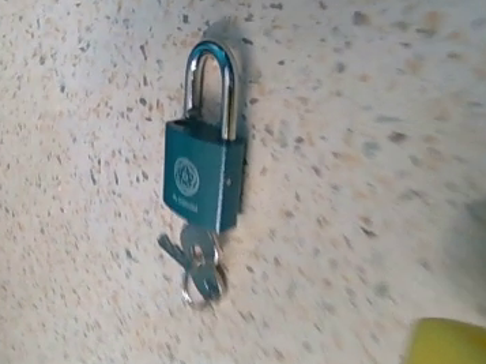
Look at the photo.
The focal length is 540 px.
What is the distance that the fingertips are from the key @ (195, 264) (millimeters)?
About 69 mm from the key @ (195, 264).
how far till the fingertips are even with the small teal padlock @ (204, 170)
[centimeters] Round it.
That'd be 5 cm.
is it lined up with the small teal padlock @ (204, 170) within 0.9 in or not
yes
